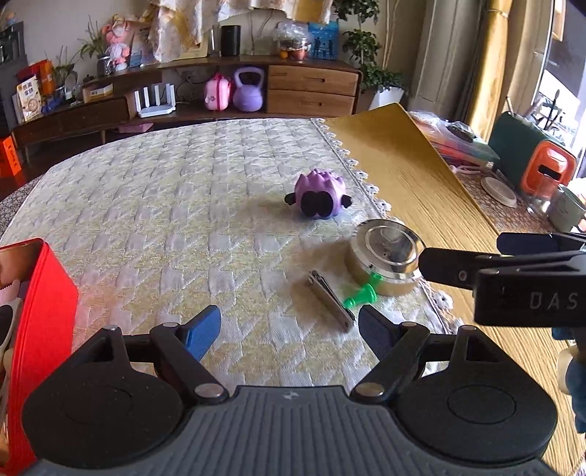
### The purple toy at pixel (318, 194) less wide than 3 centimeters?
No.

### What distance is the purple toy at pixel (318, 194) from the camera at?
The purple toy at pixel (318, 194) sits about 25.9 centimeters away.

